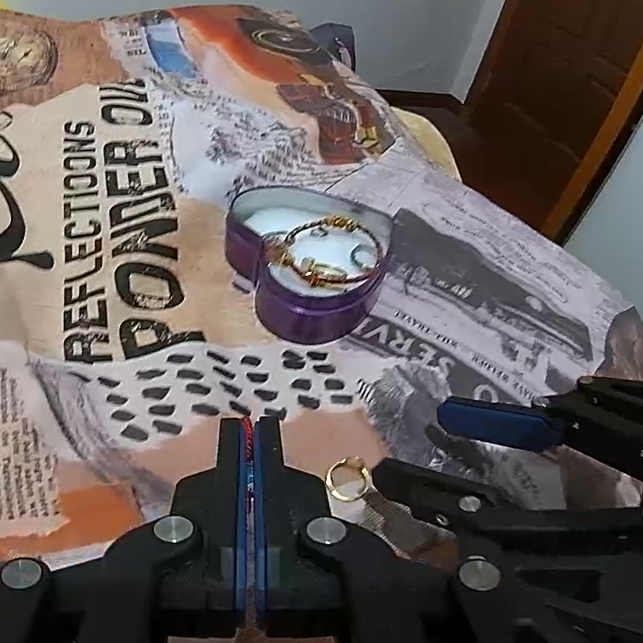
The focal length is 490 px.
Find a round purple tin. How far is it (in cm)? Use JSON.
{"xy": [301, 311], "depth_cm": 24.2}
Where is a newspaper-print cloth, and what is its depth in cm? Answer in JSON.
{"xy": [9, 330], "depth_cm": 20.2}
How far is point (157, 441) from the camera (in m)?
0.183
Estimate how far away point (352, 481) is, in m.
0.199
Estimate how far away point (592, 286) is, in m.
0.339
